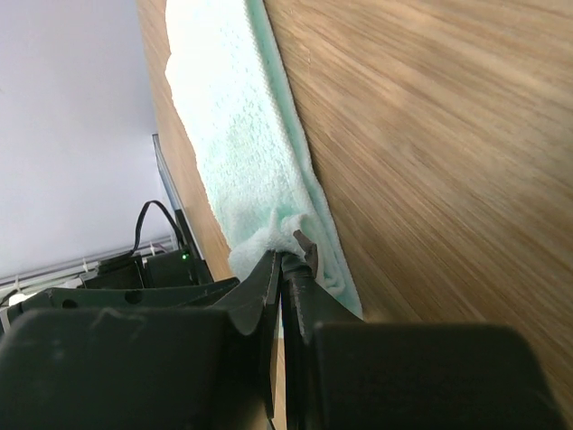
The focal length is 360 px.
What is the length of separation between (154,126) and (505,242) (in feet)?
2.308

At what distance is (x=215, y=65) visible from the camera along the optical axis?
0.166 metres

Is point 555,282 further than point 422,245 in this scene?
No

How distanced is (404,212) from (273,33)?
9.4cm

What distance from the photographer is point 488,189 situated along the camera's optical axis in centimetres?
7.3

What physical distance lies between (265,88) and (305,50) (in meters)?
0.021

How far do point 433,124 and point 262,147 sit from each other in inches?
3.09

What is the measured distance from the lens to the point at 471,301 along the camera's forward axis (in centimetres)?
8.5

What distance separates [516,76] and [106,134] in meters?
0.710

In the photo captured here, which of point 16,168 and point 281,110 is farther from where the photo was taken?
point 16,168

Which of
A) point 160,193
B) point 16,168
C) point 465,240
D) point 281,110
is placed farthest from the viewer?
point 160,193

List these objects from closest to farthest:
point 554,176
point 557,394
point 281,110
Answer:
point 557,394 → point 554,176 → point 281,110

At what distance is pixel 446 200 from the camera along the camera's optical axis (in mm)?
84

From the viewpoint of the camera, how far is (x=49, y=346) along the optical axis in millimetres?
32

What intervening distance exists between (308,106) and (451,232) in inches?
2.85

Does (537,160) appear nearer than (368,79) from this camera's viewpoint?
Yes

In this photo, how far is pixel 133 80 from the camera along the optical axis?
24.00 inches

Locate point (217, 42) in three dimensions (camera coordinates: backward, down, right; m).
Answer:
(-0.160, -0.078, -0.031)

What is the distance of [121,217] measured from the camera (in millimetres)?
789

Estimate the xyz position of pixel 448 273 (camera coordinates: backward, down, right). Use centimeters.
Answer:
(-8.9, 1.5, 4.1)

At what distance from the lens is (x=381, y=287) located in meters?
0.118

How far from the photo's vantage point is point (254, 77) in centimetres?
14.1

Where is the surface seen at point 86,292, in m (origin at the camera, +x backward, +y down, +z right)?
(-0.155, 0.034, -0.088)
